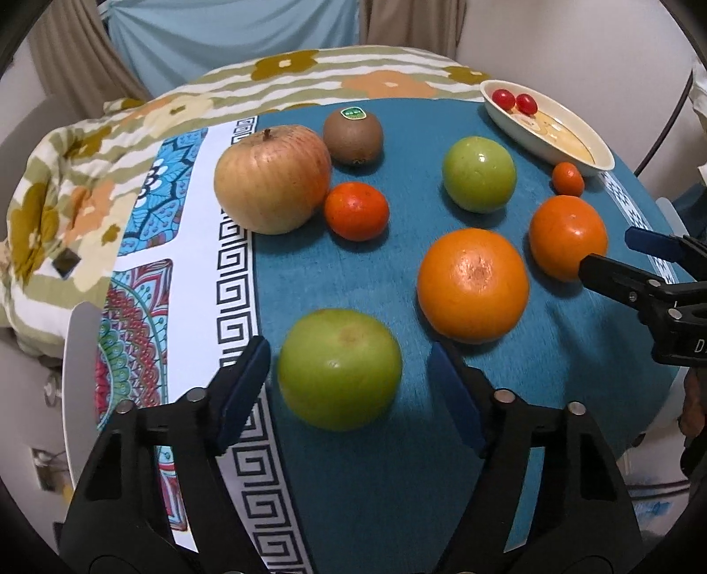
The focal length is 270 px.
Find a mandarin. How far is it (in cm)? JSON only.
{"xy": [355, 212], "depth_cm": 15.0}
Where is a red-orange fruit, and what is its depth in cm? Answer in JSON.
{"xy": [568, 236], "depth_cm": 12.6}
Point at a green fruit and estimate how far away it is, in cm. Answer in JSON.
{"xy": [340, 369], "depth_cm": 9.0}
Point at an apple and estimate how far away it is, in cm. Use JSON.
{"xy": [271, 191], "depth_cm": 13.2}
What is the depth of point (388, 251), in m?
0.169
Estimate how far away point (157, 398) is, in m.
0.118
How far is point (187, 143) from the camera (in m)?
0.250
